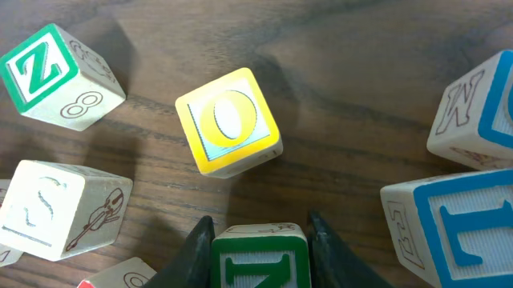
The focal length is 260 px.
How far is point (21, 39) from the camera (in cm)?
14.7
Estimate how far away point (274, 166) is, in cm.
11.3
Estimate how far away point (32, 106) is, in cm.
10.1
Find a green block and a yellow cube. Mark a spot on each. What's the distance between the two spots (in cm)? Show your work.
Green block: at (38, 65), depth ~ 10.4 cm
Yellow cube: at (228, 124), depth ~ 8.8 cm
Gap across the image ~ 8.3 cm
Depth gap = 10.4 - 8.8 = 1.6 cm
Straight-line distance = sqrt(gap across the image**2 + depth gap**2) = sqrt(8.3**2 + 1.6**2) = 8.5 cm
